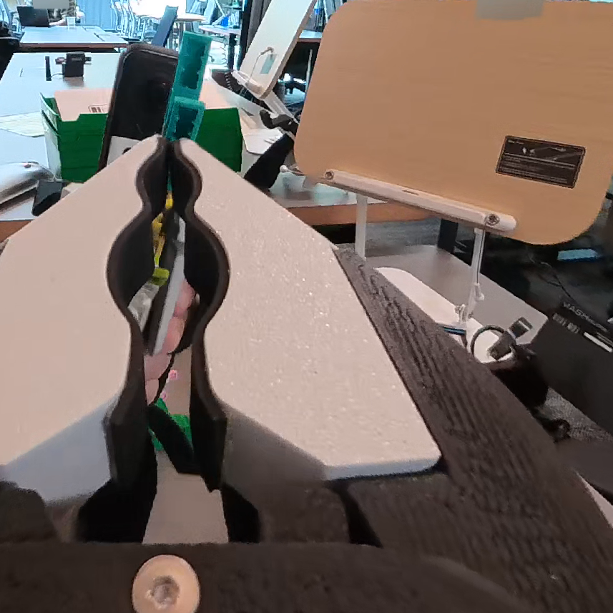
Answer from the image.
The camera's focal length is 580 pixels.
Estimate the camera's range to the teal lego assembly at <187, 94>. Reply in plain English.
Around 14.5 cm.

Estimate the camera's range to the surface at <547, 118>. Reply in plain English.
Around 60.9 cm.

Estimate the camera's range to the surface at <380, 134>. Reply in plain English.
Around 69.3 cm.

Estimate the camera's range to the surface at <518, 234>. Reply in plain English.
Around 63.7 cm.

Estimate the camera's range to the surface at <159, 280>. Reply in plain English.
Around 18.9 cm.

